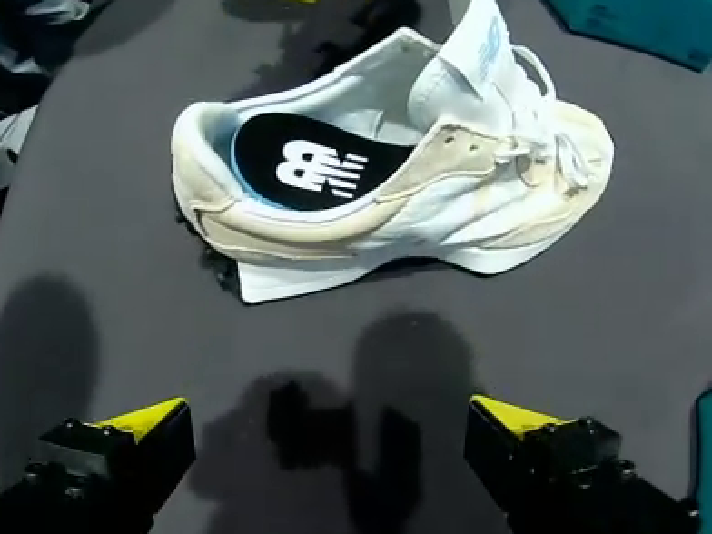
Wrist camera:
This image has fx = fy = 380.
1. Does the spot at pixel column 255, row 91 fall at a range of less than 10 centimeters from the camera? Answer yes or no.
no
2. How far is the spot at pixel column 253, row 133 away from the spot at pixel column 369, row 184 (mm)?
62 millimeters
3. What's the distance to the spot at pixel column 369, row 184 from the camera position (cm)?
19.0 centimeters
